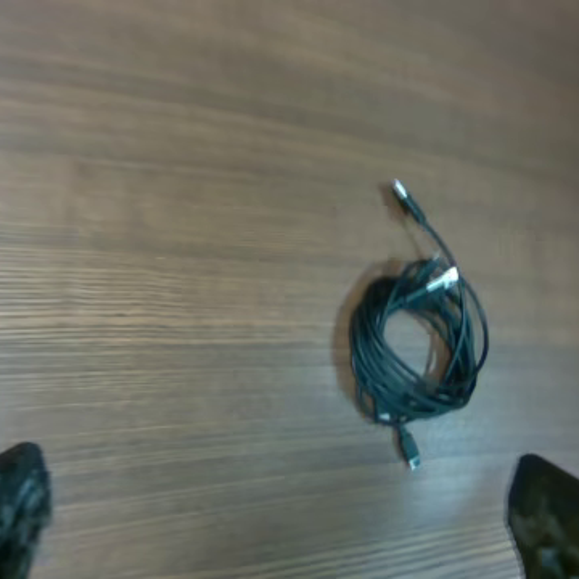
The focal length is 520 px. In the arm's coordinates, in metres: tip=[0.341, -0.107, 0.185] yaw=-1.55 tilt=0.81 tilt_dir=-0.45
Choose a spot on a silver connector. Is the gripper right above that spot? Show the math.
Silver connector: at (443, 282)
Where the gripper would land: (119, 438)
Gap right in the image ≈ 0.206 m
Gap up in the image ≈ 0.105 m
Image right, in the arm's axes = (cos(yaw), sin(yaw)) = (cos(-1.55), sin(-1.55)) = (0.021, -1.000)
Image up, in the arm's axes = (-sin(yaw), cos(yaw)) = (1.000, 0.021)
Move = gap right * image right + gap up * image up = 0.206 * (0.021, -1.000) + 0.105 * (1.000, 0.021) = (0.109, -0.204) m
Goal = tip + move = (0.341, -0.107) + (0.109, -0.204) = (0.450, -0.311) m
Distance to move = sqrt(0.109^2 + (-0.204)^2) = 0.231 m
Lined up (within 0.02 m)? 0.231 >= 0.02, so no
